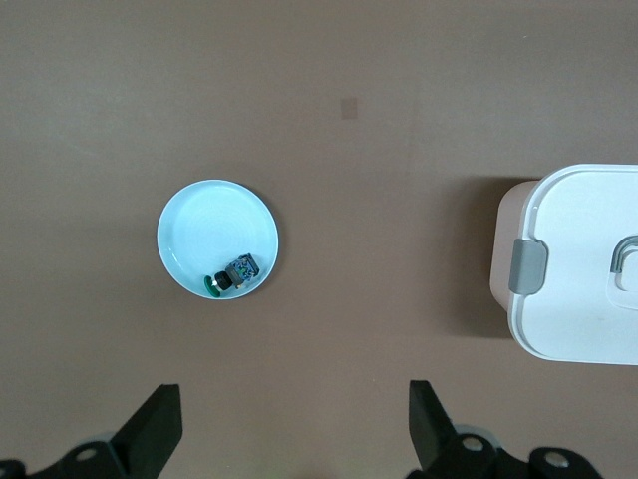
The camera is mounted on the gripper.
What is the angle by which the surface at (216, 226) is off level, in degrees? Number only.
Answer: 1
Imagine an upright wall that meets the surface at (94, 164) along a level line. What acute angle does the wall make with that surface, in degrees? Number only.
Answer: 90
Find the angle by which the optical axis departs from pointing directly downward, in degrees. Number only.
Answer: 10
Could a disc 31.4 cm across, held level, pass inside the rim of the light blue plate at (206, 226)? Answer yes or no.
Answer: No.
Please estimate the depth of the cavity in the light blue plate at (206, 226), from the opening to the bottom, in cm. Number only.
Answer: 1.4
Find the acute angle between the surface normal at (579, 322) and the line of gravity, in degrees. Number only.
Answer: 2
